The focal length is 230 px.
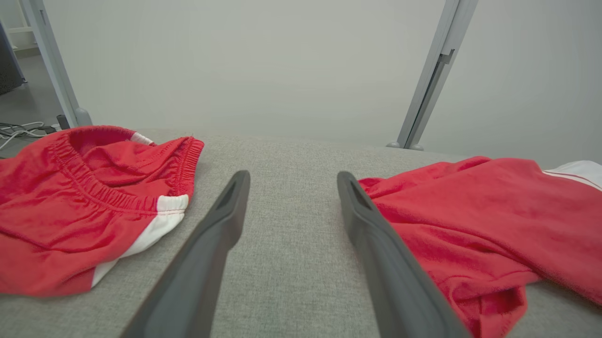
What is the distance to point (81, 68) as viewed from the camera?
61.3 centimetres

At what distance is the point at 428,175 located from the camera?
25.8 cm

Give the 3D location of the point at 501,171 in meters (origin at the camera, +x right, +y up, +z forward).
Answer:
(0.220, -0.007, 0.242)

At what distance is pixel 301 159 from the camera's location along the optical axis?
1.011 ft

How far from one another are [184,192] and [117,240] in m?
0.075

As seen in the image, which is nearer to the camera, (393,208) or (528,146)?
(393,208)

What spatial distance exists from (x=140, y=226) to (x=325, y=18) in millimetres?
544

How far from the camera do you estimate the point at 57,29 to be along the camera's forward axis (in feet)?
1.828

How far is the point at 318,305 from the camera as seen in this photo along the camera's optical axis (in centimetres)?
15.2

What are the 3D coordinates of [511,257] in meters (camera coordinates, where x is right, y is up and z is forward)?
(0.158, -0.070, 0.164)

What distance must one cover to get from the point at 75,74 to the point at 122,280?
2.551ft

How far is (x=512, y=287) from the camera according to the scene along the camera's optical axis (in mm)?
145

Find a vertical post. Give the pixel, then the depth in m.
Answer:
[428, 75], 0.566 m

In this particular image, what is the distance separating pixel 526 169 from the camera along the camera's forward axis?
0.842 feet

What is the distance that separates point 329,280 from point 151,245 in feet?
0.461

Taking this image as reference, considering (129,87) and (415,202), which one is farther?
(129,87)

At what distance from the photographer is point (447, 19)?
498mm

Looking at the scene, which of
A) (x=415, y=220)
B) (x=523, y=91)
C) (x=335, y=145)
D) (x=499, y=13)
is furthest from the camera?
(x=523, y=91)
